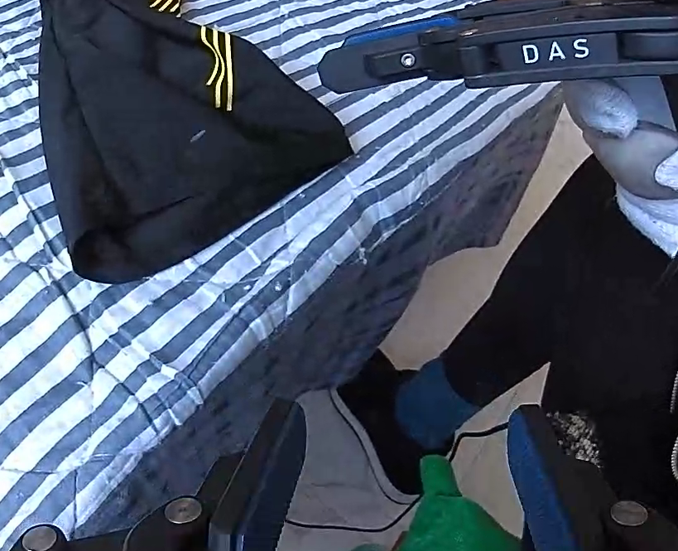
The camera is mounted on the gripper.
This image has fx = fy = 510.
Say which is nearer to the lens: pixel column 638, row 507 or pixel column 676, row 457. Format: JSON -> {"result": "pixel column 638, row 507"}
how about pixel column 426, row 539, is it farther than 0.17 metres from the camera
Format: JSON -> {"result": true}
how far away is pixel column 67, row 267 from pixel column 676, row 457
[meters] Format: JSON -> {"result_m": 0.338}
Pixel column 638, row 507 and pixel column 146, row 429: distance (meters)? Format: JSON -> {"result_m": 0.189}
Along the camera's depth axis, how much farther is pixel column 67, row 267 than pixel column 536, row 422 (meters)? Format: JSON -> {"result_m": 0.128}
